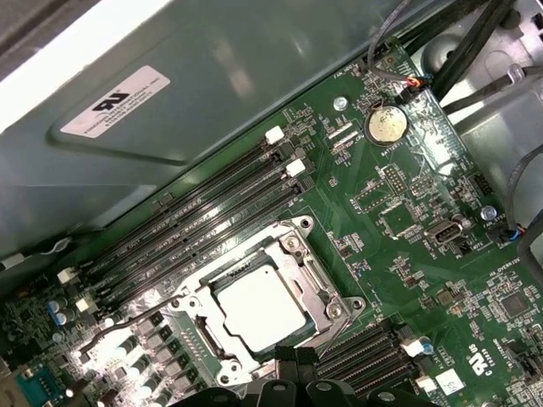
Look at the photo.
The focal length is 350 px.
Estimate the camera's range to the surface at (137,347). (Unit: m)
around 0.219 meters
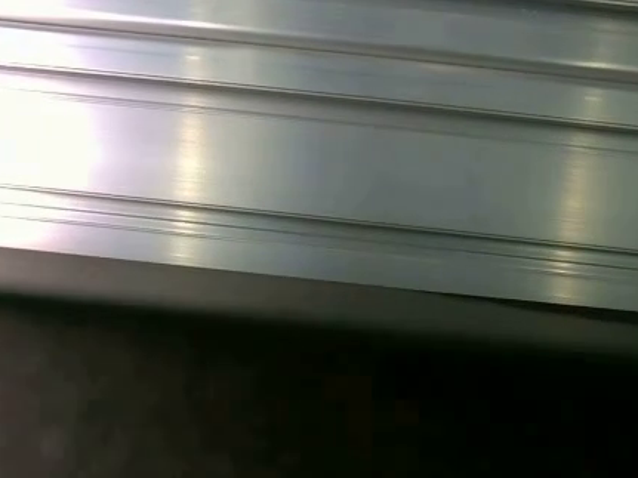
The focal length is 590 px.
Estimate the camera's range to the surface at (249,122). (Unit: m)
around 0.208 meters
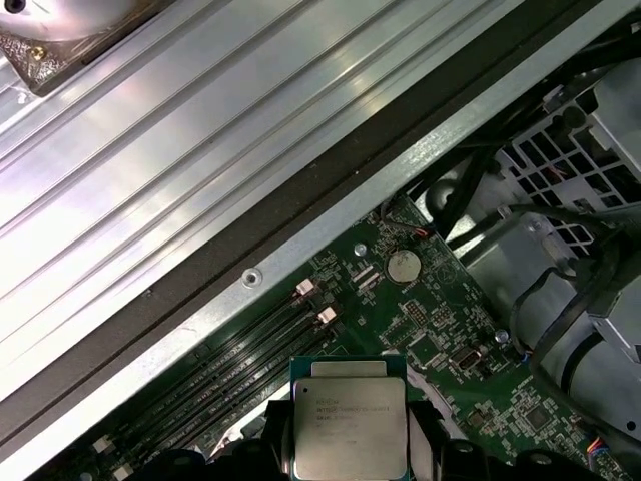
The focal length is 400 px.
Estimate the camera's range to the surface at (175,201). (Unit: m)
around 0.259 meters
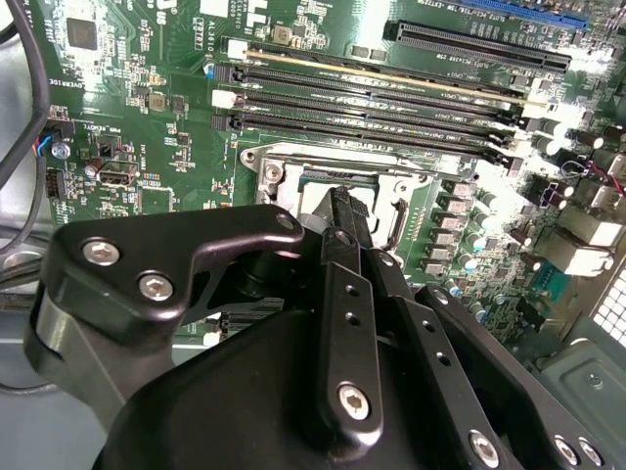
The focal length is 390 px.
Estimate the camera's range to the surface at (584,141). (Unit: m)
around 0.210 meters
